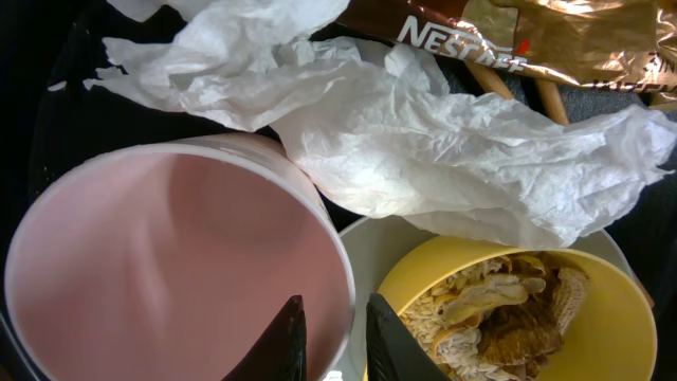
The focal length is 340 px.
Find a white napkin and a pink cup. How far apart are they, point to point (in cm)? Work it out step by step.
White napkin: at (459, 162), depth ≈ 8.5 cm
Pink cup: at (172, 239), depth ≈ 12.7 cm
Offset across the image ≈ 9.5 cm
Depth offset = 12.7 - 8.5 = 4.2 cm
Straight-line distance = sqrt(offset across the image^2 + depth offset^2) = sqrt(9.5^2 + 4.2^2) = 10.4 cm
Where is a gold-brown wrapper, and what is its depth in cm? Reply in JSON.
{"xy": [593, 43], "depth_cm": 12.2}
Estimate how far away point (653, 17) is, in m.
0.123
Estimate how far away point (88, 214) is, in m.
0.086
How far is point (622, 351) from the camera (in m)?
0.144
